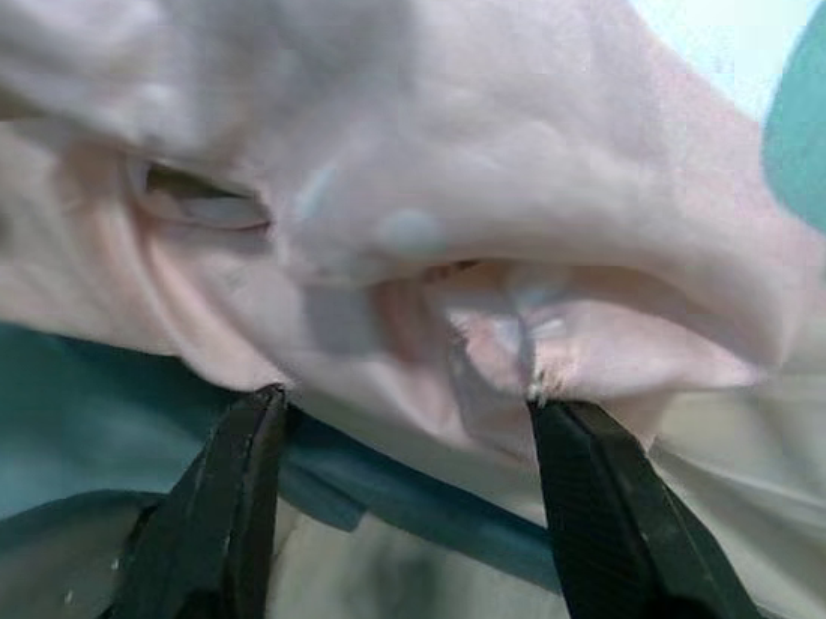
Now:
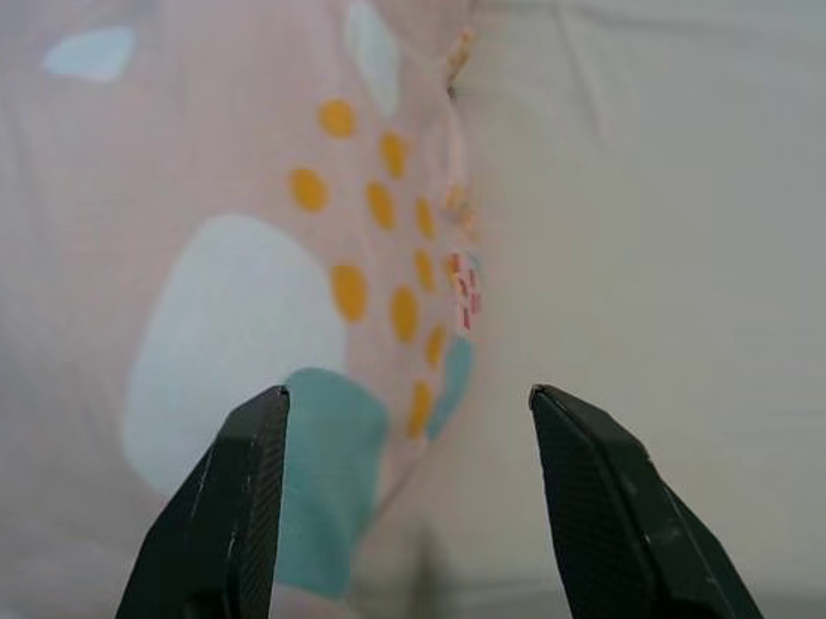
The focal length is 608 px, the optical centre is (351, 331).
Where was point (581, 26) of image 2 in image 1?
out of view
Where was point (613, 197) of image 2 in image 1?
out of view
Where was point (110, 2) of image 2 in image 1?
out of view
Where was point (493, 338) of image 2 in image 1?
out of view
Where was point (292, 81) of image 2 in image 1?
out of view
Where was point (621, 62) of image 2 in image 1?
out of view
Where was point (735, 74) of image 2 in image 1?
out of view
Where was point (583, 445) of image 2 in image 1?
on the gripper
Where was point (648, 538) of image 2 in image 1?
on the gripper
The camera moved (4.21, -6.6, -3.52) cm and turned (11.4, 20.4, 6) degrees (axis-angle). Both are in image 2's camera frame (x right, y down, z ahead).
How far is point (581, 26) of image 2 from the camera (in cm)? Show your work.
Same point in image 1: out of view, so can't triangulate
Depth by eye ~ 38.3 cm
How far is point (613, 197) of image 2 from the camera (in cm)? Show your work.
Same point in image 1: out of view, so can't triangulate
Depth by eye ~ 28.2 cm
